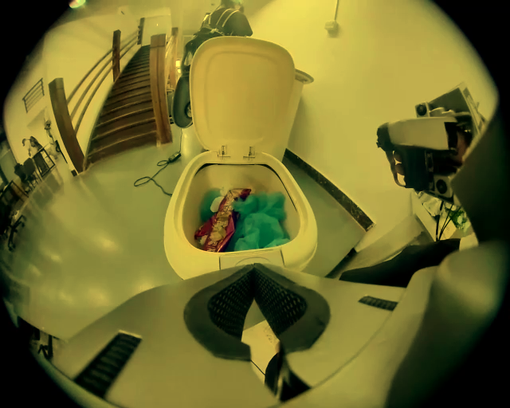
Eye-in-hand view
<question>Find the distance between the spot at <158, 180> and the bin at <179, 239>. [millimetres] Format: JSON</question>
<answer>{"result_mm": 984}</answer>
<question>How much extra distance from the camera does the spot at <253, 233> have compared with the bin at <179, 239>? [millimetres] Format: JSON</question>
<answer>{"result_mm": 99}</answer>
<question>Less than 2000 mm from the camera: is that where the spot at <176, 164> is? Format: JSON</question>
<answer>{"result": true}</answer>
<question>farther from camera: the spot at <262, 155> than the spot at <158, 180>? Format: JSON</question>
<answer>{"result": false}</answer>
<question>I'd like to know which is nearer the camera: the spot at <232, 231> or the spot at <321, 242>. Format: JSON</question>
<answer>{"result": "spot at <232, 231>"}</answer>
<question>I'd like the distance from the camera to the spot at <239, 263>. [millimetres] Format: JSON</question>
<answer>{"result_mm": 115}</answer>
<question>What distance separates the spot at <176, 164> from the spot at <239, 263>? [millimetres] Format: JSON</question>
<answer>{"result_mm": 1175}</answer>
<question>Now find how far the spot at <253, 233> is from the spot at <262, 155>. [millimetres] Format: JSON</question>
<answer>{"result_mm": 192}</answer>
